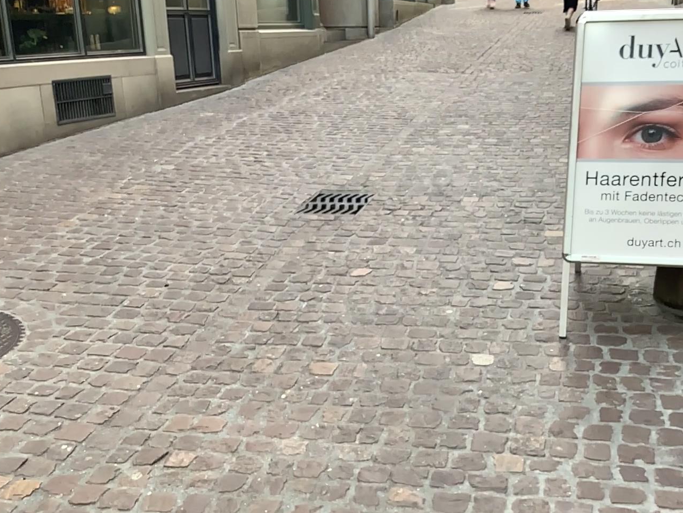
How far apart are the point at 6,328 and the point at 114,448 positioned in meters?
1.14

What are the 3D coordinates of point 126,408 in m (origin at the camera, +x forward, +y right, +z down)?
(2.88, -0.72, 0.51)

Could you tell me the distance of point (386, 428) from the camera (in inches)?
103

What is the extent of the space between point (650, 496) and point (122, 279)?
8.60ft

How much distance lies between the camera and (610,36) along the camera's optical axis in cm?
301

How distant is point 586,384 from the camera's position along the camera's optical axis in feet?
9.04

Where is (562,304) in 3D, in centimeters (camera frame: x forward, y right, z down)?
(340, 89, 19)

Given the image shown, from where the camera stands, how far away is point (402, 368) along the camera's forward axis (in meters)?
2.98

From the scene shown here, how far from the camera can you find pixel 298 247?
4.30m

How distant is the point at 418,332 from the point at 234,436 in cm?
90

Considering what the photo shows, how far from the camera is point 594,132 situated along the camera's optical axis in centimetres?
305

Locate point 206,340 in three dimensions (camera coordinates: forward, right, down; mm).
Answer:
(3346, -524, 326)

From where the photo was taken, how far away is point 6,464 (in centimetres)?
261

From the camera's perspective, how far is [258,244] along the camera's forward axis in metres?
4.39

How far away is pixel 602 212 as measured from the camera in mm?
3051
